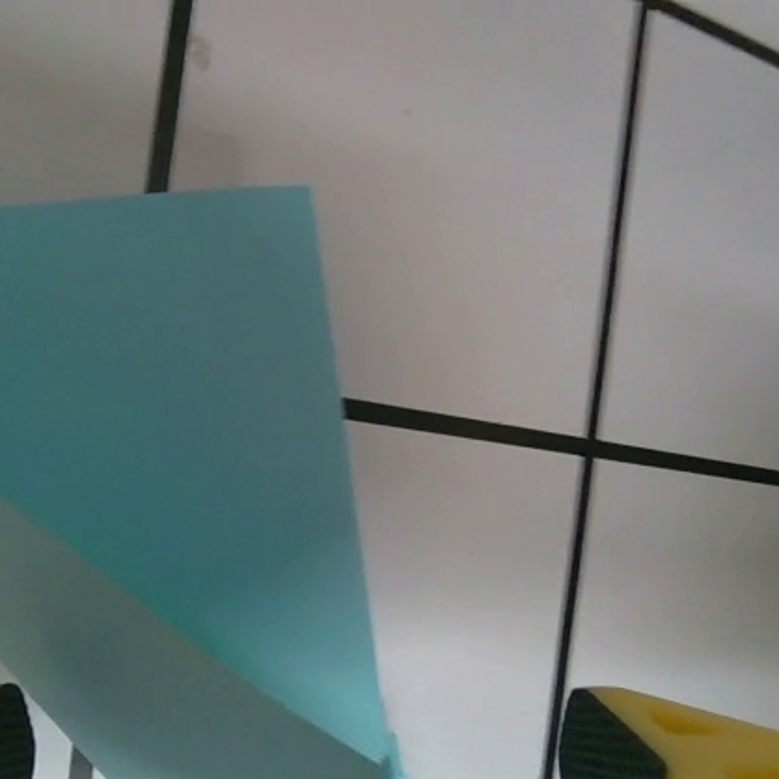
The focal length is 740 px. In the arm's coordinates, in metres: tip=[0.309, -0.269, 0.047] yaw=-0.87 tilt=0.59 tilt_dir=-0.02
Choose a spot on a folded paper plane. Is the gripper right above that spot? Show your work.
Folded paper plane: at (122, 502)
Going straight down, the gripper lands at: (210, 646)
Offset right in the image ≈ -0.015 m
Offset up in the image ≈ 0.026 m
Image right, in the arm's axes = (cos(yaw), sin(yaw)) = (cos(-0.87), sin(-0.87)) = (0.645, -0.764)
Image up, in the arm's axes = (-sin(yaw), cos(yaw)) = (0.764, 0.645)
Move = offset right × image right + offset up × image up = -0.015 × (0.645, -0.764) + 0.026 × (0.764, 0.645) = (0.010, 0.028) m
Goal = tip + move = (0.309, -0.269) + (0.010, 0.028) = (0.319, -0.241) m
Distance to move = √(0.010² + 0.028²) = 0.030 m
Lined up (within 0.02 m)? 0.030 ≥ 0.02, so no
